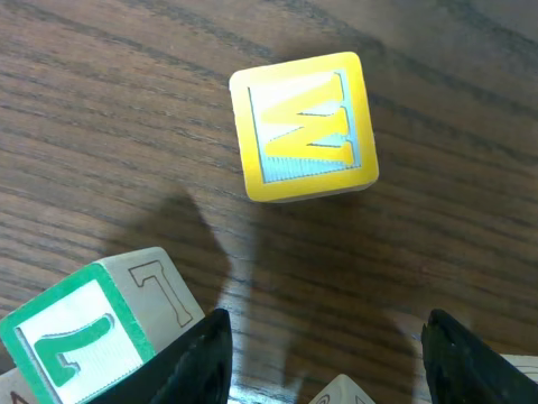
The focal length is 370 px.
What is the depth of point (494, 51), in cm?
10.9
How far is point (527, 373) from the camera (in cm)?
9.6
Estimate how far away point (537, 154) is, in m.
0.11
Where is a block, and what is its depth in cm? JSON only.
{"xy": [303, 121], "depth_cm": 8.1}
